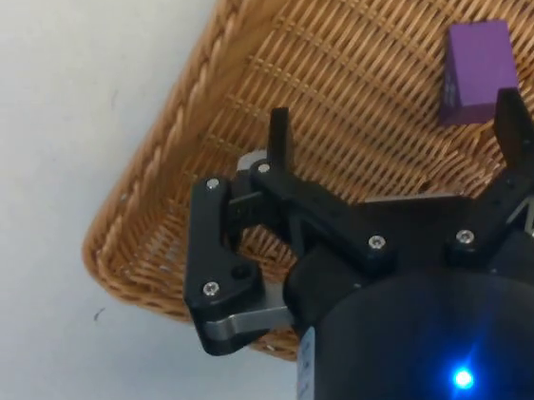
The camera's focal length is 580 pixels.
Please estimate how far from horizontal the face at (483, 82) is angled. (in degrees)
47
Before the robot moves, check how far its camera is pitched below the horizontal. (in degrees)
56
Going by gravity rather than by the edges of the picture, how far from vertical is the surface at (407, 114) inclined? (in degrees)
81
